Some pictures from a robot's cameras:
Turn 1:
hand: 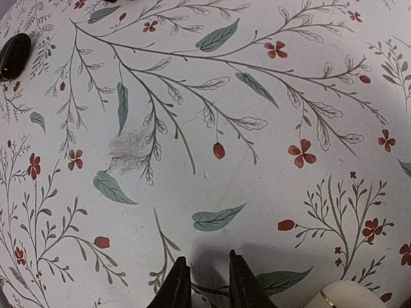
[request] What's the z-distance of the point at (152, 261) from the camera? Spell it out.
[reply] Ten centimetres.
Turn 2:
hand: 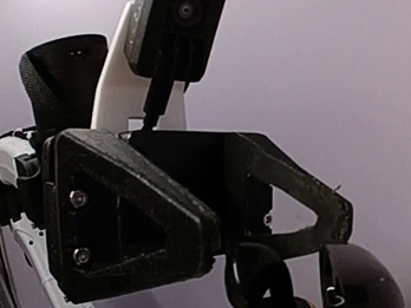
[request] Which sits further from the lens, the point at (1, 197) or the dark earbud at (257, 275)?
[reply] The point at (1, 197).
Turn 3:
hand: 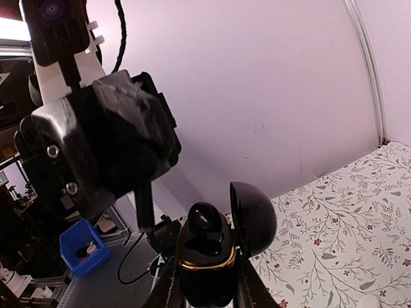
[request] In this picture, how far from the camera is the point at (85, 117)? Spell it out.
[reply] Eleven centimetres.
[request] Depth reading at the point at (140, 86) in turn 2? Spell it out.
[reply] Nineteen centimetres.
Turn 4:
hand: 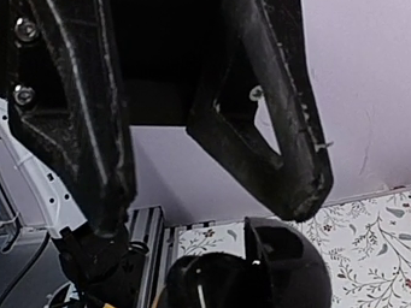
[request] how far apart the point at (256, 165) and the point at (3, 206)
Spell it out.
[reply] Seventy-three centimetres.
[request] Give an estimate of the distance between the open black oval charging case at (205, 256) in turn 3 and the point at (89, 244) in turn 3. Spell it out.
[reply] Eighty-seven centimetres.
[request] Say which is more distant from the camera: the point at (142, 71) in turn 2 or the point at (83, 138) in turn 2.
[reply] The point at (142, 71) in turn 2.
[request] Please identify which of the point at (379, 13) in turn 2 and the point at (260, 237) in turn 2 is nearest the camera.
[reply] The point at (260, 237) in turn 2.
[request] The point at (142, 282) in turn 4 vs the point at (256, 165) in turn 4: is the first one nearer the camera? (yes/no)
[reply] No.
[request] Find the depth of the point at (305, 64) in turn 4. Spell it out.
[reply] Ten centimetres.
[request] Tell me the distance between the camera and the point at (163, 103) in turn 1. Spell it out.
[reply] Twelve centimetres.
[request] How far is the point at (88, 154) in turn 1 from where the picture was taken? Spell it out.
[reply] Twelve centimetres.
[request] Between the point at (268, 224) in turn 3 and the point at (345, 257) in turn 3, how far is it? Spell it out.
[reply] Forty-one centimetres.
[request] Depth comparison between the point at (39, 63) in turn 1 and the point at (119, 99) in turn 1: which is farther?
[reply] The point at (39, 63) in turn 1.
